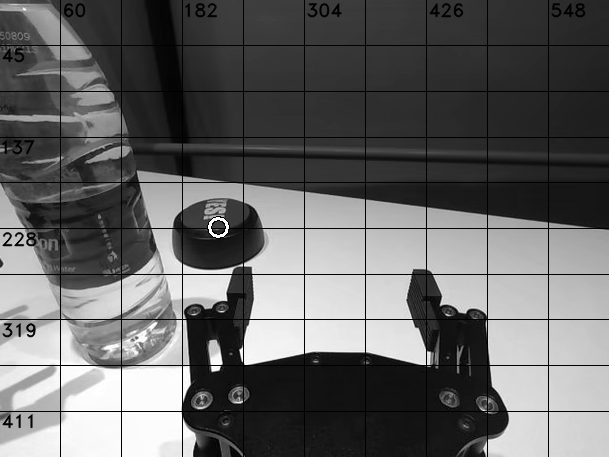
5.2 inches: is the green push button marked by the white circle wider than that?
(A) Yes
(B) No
B
